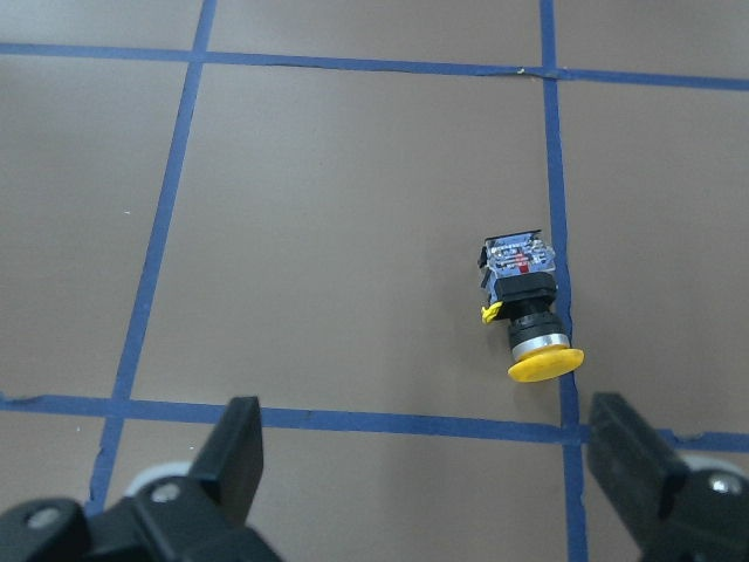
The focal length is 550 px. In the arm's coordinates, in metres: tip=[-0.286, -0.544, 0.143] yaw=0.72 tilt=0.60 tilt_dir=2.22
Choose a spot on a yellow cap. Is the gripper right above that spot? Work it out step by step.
Yellow cap: at (550, 362)
Where the gripper would land: (401, 452)
Offset right in the image ≈ 0.073 m
Offset up in the image ≈ 0.040 m
Image right, in the arm's axes = (cos(yaw), sin(yaw)) = (cos(0.72), sin(0.72)) = (0.752, 0.659)
Image up, in the arm's axes = (-sin(yaw), cos(yaw)) = (-0.659, 0.752)
Move = offset right * image right + offset up * image up = 0.073 * (0.752, 0.659) + 0.040 * (-0.659, 0.752) = (0.029, 0.078) m
Goal = tip + move = (-0.286, -0.544) + (0.029, 0.078) = (-0.257, -0.466) m
Distance to move = sqrt(0.029^2 + 0.078^2) = 0.083 m
Lined up (within 0.02 m)? 0.083 >= 0.02, so no
